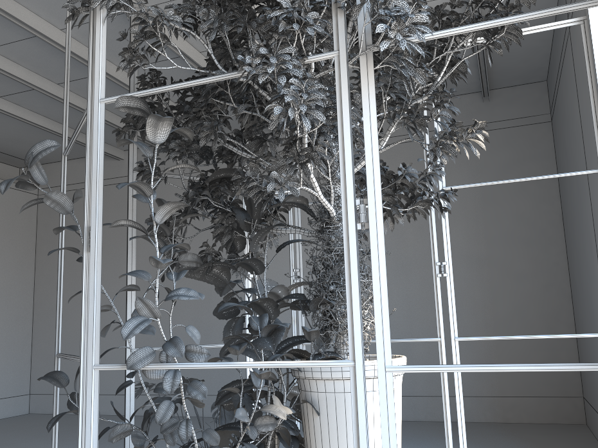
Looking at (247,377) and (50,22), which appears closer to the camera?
(247,377)

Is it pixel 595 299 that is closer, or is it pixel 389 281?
pixel 595 299

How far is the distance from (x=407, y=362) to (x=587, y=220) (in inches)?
130

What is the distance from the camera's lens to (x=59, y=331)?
300 cm

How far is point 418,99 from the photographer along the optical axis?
280cm

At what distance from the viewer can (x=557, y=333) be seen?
6.96 m

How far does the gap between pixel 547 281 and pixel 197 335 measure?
235 inches

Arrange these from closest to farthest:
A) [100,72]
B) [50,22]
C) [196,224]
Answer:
[100,72] → [50,22] → [196,224]

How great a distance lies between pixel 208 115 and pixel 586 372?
17.9 feet

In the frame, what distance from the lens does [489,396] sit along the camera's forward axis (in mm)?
7121

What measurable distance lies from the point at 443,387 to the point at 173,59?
4635 millimetres

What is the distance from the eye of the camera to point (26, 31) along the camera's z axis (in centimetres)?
583

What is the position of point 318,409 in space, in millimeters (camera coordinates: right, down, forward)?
(92, 869, 2665)

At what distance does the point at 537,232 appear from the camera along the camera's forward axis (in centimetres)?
723

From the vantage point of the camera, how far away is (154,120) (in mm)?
2094

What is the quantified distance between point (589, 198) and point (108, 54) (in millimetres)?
5118

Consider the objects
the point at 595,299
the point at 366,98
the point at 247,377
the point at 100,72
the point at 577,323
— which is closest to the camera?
the point at 366,98

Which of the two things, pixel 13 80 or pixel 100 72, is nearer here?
pixel 100 72

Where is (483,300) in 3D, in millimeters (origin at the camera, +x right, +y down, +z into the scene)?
(2374, 987, 7324)

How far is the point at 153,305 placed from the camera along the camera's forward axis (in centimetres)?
209

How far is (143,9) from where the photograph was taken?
8.01ft

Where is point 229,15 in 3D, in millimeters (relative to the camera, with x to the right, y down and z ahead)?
(-310, -938, 2573)

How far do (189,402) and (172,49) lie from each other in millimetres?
5192
